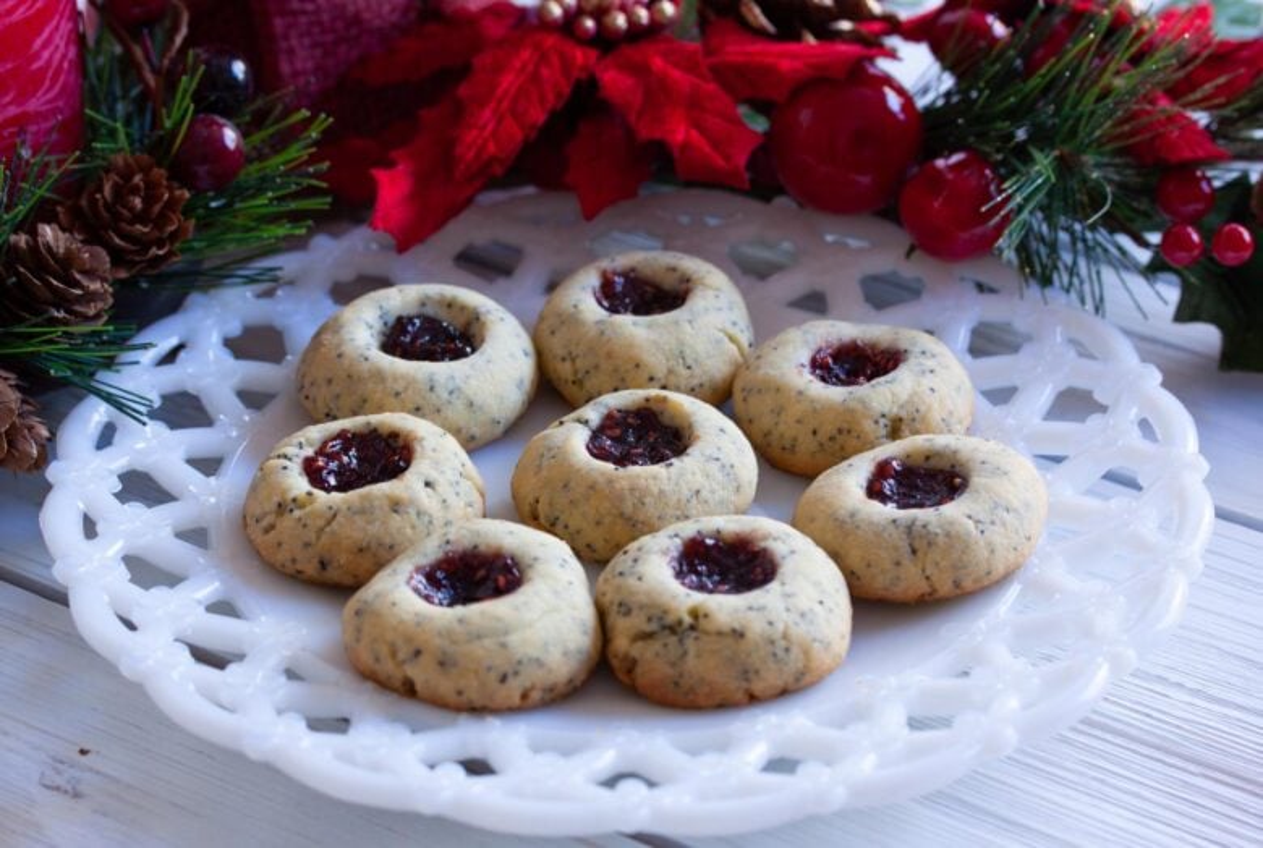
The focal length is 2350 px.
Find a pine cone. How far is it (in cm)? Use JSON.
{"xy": [131, 216], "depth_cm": 60.3}
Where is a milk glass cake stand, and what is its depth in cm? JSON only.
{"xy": [599, 733], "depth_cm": 51.8}
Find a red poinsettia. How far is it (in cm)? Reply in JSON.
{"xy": [515, 107], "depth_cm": 65.3}
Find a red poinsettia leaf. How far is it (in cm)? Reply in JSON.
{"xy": [774, 62], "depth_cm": 65.5}
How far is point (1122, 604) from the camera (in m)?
0.544
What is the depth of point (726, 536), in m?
0.553
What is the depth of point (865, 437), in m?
0.599
